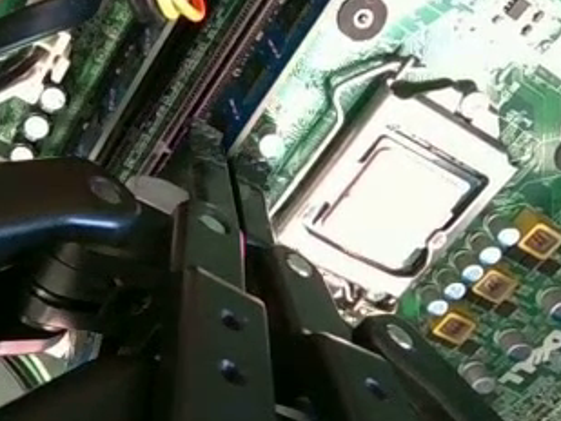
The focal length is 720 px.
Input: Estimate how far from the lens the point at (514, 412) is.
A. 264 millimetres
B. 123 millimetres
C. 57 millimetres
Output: A
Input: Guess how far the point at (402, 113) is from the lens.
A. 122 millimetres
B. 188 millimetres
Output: B
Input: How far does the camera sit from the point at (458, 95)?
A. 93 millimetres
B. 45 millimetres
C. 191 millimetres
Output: C
